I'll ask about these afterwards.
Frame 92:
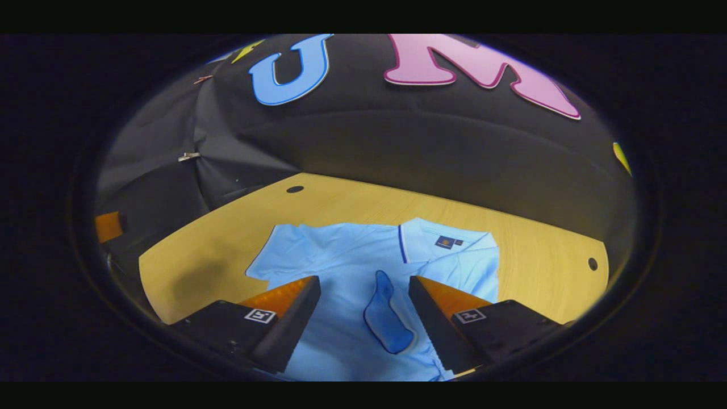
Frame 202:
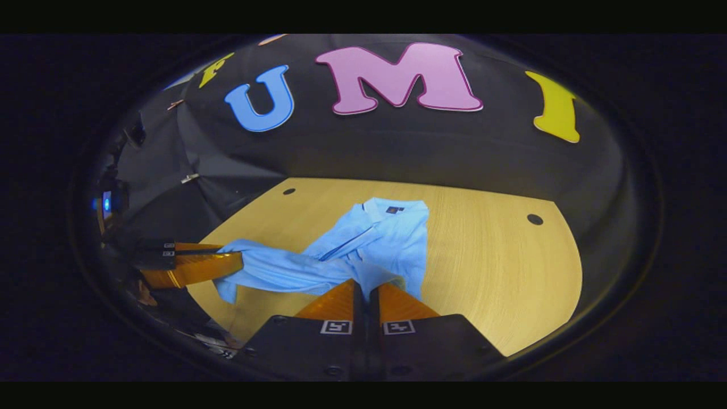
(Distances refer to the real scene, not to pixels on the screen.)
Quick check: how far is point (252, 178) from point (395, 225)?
34.1 inches
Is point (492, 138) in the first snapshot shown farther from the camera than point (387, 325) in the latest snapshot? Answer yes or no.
yes
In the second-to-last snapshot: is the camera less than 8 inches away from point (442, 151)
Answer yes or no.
no
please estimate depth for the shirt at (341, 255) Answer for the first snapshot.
10.1 inches
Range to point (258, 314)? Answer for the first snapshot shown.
2.5 inches
